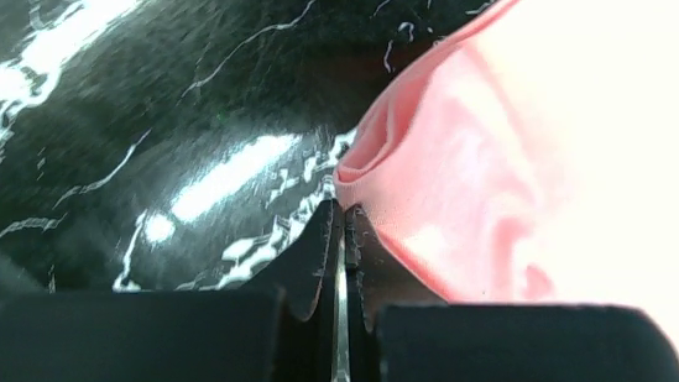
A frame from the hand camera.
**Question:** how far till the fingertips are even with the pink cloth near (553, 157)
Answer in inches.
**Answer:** 3.0

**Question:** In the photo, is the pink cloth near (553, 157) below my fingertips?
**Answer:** no

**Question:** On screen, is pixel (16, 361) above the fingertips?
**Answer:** no

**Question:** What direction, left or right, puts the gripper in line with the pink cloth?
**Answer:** right

